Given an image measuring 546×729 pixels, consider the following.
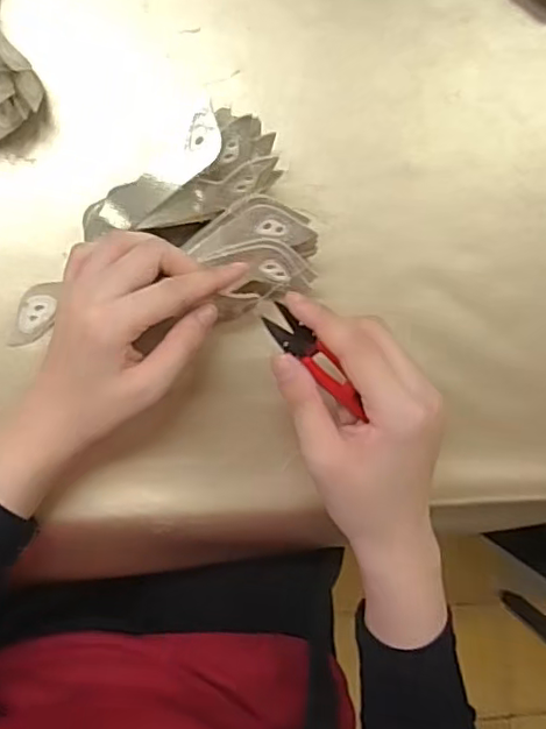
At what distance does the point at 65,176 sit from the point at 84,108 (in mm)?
43

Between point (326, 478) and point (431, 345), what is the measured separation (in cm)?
13.3

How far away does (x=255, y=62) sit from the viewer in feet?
1.320

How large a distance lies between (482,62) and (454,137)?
0.173 feet

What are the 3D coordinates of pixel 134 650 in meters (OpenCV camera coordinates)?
(-0.086, 0.174, 0.433)

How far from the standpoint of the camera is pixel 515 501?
46.0cm

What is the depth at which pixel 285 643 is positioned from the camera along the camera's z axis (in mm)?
481

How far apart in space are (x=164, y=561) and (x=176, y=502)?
0.037 meters

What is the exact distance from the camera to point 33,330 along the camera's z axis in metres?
0.399

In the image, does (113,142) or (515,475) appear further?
(515,475)

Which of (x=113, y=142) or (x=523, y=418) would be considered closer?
(x=113, y=142)

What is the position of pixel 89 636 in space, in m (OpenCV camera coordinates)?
(-0.115, 0.168, 0.436)

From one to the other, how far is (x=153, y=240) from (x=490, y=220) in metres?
0.222

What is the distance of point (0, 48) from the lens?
13.52 inches

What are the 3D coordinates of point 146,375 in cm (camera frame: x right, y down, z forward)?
(-6.6, 0.5, 34.8)

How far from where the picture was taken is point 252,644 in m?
0.471

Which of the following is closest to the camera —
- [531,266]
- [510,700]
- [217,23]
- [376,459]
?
[376,459]

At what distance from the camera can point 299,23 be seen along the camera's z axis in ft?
1.335

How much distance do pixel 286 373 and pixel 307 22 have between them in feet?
0.756

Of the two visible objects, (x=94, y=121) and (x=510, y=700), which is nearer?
(x=94, y=121)

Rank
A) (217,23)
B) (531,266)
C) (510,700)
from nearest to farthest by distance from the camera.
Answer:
(217,23), (531,266), (510,700)

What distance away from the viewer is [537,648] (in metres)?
1.185

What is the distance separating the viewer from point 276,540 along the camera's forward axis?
42.7cm
